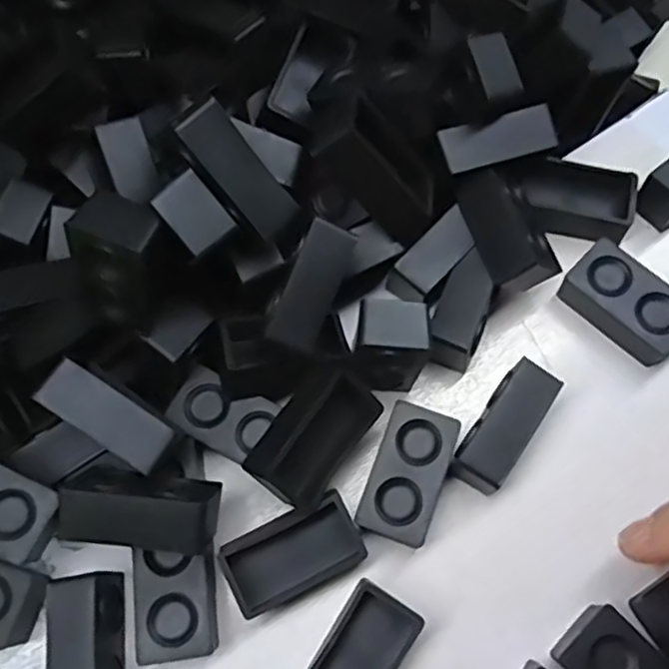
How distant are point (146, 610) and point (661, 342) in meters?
0.186

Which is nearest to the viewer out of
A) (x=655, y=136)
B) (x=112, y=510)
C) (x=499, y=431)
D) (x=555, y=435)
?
(x=112, y=510)

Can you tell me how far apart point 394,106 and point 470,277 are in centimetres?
6.2

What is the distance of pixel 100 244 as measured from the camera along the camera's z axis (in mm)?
181

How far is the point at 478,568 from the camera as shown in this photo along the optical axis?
22.3 centimetres

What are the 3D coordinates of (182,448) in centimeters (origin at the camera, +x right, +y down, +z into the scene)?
(-4.9, 3.7, 22.3)

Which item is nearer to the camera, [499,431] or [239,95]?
[499,431]

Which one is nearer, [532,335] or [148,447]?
[148,447]

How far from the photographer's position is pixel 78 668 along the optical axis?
0.643 feet

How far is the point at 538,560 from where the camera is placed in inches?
8.78

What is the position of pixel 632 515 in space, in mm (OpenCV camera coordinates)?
(98, 59, 226)

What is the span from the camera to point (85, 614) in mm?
200

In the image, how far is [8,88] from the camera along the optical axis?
234mm

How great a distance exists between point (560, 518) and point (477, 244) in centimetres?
9.6

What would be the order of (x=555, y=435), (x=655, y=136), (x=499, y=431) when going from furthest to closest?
(x=655, y=136), (x=555, y=435), (x=499, y=431)

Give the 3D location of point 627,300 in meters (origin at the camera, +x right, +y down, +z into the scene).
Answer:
(0.099, -0.012, 0.233)

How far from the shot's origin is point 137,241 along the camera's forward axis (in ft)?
0.590

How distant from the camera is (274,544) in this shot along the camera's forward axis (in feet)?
0.713

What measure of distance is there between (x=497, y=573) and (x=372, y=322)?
0.303 feet

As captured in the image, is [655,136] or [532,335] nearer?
[532,335]

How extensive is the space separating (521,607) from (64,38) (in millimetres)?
234

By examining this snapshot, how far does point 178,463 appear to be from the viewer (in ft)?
0.723

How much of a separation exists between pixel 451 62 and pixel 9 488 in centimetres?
18.9
